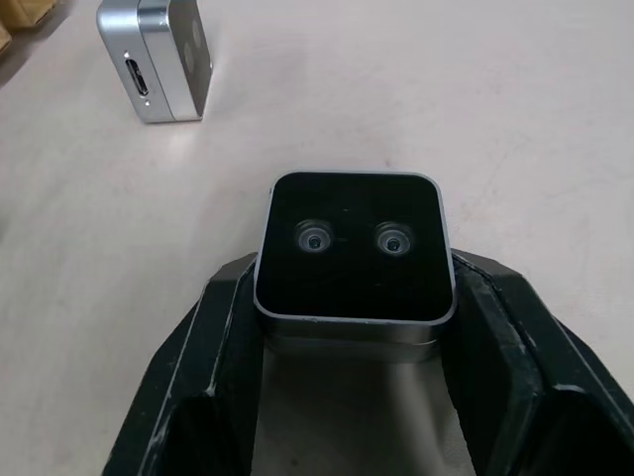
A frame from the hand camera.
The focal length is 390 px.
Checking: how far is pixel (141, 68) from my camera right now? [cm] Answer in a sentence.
The camera is separated from pixel (141, 68) by 13.0 cm.
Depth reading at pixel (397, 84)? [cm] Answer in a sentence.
Along the camera's viewing axis, pixel (397, 84) is 16.4 cm out.
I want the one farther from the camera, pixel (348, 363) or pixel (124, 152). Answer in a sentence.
As for pixel (348, 363) and pixel (124, 152), the farther away is pixel (124, 152).
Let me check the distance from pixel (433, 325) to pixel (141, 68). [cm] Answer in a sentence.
As the crow flies, pixel (433, 325) to pixel (141, 68) is 12.2 cm.
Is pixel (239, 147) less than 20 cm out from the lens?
Yes.
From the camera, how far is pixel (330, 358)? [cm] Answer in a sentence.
The estimated depth of pixel (330, 358) from the camera is 9.1 cm.
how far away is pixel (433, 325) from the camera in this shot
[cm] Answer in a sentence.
Pixel (433, 325) lies at roughly 7.4 cm from the camera.
